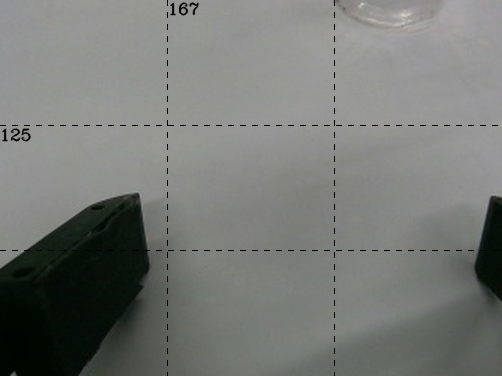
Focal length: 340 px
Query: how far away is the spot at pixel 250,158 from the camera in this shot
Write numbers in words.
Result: twelve centimetres
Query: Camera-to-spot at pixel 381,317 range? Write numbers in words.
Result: nine centimetres
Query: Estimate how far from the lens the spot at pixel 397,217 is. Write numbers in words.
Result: ten centimetres
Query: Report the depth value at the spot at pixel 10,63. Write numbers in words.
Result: fifteen centimetres
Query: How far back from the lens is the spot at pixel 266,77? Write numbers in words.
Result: thirteen centimetres
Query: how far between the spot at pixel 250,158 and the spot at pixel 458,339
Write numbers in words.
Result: eight centimetres
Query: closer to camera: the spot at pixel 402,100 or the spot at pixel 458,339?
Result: the spot at pixel 458,339
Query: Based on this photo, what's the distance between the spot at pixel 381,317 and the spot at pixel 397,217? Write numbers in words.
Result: three centimetres
